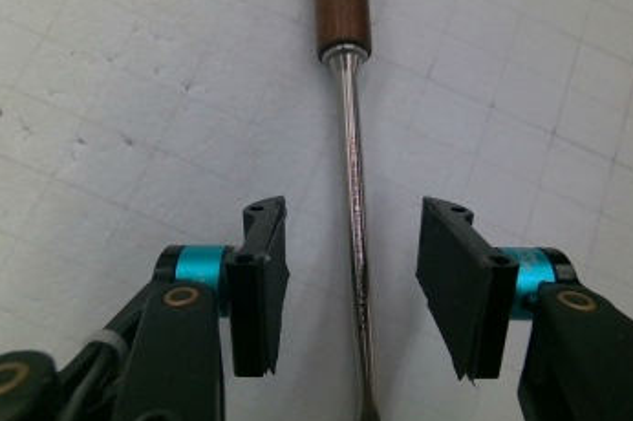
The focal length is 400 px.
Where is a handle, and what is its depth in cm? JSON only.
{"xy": [337, 28], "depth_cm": 11.7}
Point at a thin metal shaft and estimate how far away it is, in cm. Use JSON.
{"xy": [344, 57], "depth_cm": 12.0}
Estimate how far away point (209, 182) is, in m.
0.122
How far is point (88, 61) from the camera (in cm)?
12.5
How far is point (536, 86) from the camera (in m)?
0.139
